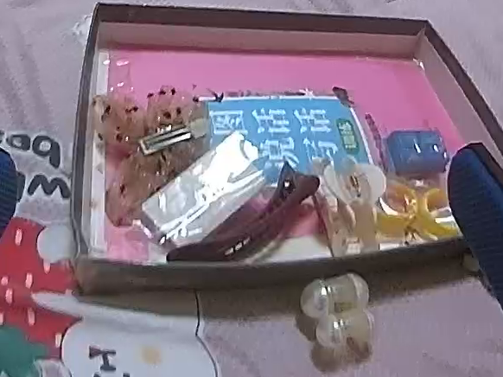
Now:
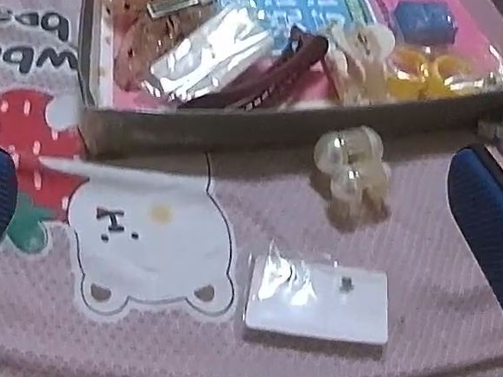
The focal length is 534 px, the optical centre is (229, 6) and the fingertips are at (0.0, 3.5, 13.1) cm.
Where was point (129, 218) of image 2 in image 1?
[120, 358]
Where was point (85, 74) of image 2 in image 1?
[77, 214]
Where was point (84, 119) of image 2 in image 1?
[77, 260]
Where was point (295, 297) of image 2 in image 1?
out of view
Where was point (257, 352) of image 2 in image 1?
out of view
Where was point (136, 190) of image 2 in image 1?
[128, 331]
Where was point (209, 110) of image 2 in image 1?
[200, 262]
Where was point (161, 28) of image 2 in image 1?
[153, 164]
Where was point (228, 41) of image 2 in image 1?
[220, 182]
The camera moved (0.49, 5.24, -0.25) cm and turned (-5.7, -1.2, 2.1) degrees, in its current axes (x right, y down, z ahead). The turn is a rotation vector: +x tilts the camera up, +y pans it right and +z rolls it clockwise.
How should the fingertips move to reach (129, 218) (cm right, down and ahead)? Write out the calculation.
Same point in image 1: (120, 358)
Lens distortion: too large to triangulate
Estimated depth ~ 23.9 cm
Right of the camera ~ -4.8 cm
Down from the camera ~ 10.2 cm
From the fingertips = (right, down, depth) - fingertips = (-4.8, 10.2, 23.9) - (0.0, 3.5, 13.1) = (-4.8, 6.7, 10.8) cm
Between the fingers? no
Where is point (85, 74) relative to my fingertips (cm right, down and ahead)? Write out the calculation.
Same point in image 1: (77, 214)
Lens distortion: too large to triangulate
Estimated depth ~ 27.4 cm
Right of the camera ~ -7.6 cm
Down from the camera ~ 3.6 cm
From the fingertips = (right, down, depth) - fingertips = (-7.6, 3.6, 27.4) - (0.0, 3.5, 13.1) = (-7.6, 0.1, 14.3) cm
Between the fingers? no
